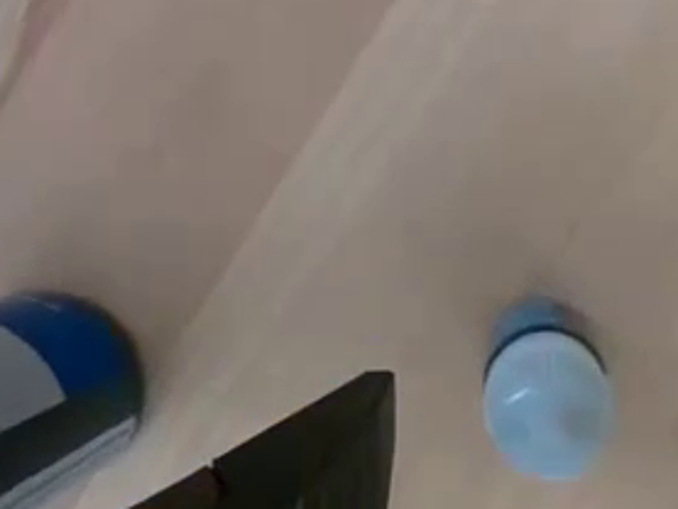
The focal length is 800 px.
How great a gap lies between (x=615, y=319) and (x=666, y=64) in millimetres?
42

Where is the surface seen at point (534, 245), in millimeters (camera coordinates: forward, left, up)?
(125, -32, 1)

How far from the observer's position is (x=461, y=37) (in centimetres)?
12.3

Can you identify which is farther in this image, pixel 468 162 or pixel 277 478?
pixel 468 162

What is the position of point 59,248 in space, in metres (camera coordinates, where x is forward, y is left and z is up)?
(0.140, 0.044, 0.001)

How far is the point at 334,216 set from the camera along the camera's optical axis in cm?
13.0

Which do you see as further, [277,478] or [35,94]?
[35,94]

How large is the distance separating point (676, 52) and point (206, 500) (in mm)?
94

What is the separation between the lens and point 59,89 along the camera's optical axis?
5.38 inches

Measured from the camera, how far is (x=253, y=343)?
136 mm

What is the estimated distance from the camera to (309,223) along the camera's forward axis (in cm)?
13.1

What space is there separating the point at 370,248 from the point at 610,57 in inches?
1.91

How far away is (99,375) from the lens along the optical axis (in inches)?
5.23

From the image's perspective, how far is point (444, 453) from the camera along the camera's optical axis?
133mm

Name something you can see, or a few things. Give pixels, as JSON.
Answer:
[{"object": "bottle cap", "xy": [551, 390]}]

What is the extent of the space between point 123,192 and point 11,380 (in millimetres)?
34

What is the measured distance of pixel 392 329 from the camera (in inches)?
5.16

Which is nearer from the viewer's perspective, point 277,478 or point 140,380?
point 277,478
